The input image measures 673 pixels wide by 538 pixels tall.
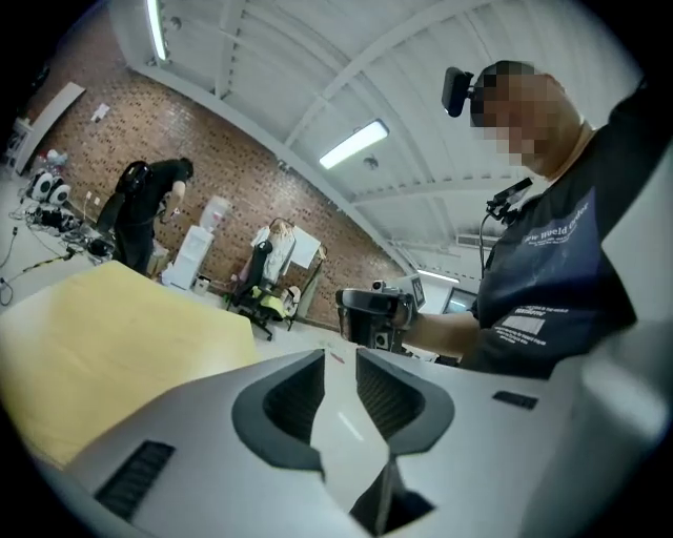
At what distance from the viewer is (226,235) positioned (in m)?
2.090

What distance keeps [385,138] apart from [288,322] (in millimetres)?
3303

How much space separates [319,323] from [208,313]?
3.099 m

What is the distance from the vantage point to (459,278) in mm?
3683

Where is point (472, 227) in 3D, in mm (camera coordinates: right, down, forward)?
(2210, -722, 2178)

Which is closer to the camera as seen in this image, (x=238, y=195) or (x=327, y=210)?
(x=238, y=195)

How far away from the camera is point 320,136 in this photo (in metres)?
2.001

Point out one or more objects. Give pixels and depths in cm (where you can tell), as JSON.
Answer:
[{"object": "white beamed ceiling", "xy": [315, 75]}, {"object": "red brick wall", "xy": [209, 179], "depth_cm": 174.0}]

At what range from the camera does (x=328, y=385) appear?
1570 millimetres

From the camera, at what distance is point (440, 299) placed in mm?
4148

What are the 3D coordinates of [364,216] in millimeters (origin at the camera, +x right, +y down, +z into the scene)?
(526, -1236, 3542)

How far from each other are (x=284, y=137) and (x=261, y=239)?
188.0 cm

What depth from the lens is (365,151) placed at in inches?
77.92

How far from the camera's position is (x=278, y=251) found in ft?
6.835

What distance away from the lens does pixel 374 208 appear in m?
3.272

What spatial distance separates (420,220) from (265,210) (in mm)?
2816

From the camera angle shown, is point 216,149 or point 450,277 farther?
point 450,277

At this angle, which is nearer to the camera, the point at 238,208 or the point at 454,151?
the point at 454,151
